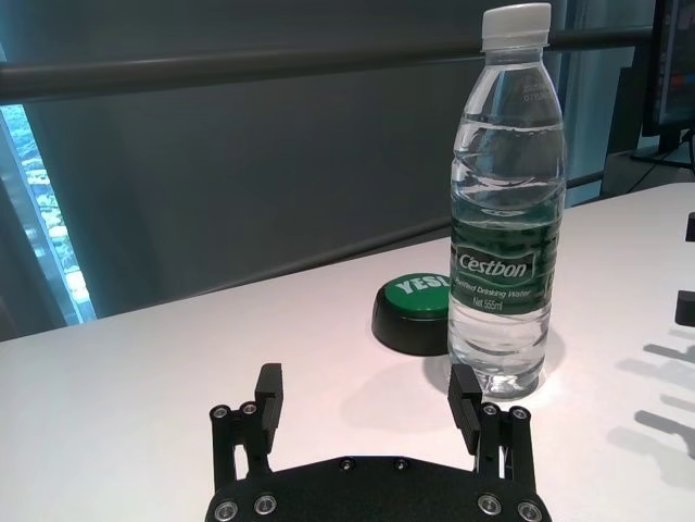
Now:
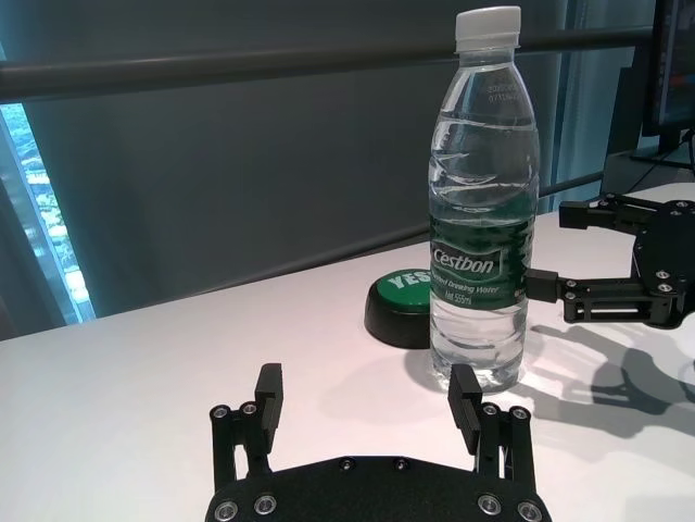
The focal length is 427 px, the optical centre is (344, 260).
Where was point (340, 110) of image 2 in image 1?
[340, 110]
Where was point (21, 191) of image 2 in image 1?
[21, 192]
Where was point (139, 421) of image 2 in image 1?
[142, 422]
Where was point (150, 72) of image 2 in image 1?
[151, 72]
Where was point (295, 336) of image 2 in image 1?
[298, 337]
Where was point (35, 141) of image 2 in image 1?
[35, 142]
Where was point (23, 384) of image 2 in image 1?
[24, 385]
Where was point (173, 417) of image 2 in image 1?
[175, 418]
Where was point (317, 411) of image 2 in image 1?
[320, 412]
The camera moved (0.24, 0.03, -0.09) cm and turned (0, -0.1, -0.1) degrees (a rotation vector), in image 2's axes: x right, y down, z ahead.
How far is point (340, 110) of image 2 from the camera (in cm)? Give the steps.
Match in image 1: (340, 110)
Lens distortion: small
Without the rotation = (340, 110) rotated by (0, 0.1, 0.1) degrees = (341, 110)
Disparity in x = 341 - 340 = 1 px, too small to triangulate
Estimated depth ≈ 91.7 cm
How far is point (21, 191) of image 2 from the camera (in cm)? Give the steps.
Match in image 1: (21, 192)
Lens distortion: small
Without the rotation = (21, 192) rotated by (0, 0.1, 0.1) degrees = (22, 192)
Disparity in x = 22 - 21 = 1 px, too small to triangulate
Estimated depth ≈ 73.2 cm
